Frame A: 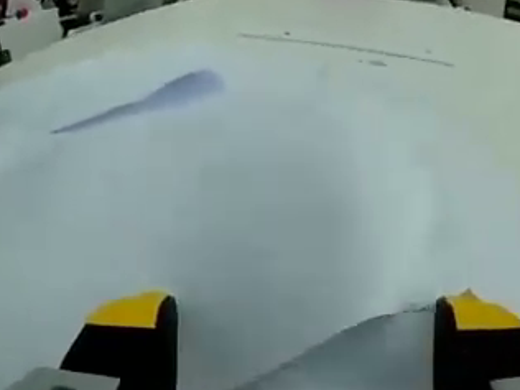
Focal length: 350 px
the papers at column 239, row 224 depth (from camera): 163 millimetres.
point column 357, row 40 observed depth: 416 millimetres.
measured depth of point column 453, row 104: 251 millimetres.
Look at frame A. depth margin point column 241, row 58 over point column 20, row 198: 178 millimetres.
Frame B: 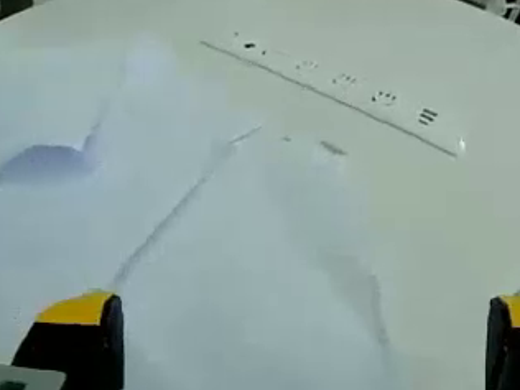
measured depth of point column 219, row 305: 161 millimetres.
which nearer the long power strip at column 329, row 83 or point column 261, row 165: Point column 261, row 165.
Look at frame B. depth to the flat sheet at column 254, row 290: 166 millimetres.
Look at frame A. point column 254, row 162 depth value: 203 millimetres.
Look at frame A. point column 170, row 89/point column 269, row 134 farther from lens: Point column 170, row 89.
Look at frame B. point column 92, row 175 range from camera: 216 millimetres.
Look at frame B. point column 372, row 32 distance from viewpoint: 400 millimetres.
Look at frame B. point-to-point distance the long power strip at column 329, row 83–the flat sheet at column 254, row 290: 212 millimetres.
